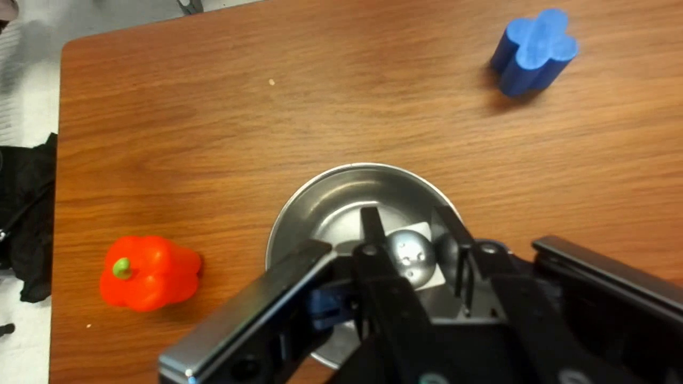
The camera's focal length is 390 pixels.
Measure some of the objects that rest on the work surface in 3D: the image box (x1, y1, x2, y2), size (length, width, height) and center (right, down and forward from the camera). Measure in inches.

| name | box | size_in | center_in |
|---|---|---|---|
| red bell pepper | [100, 236, 201, 311] | [1.8, 1.6, 3.0] | [-4.8, 2.1, 10.3] |
| blue flower-shaped block | [491, 9, 578, 97] | [1.6, 1.5, 1.8] | [4.9, -3.5, 10.3] |

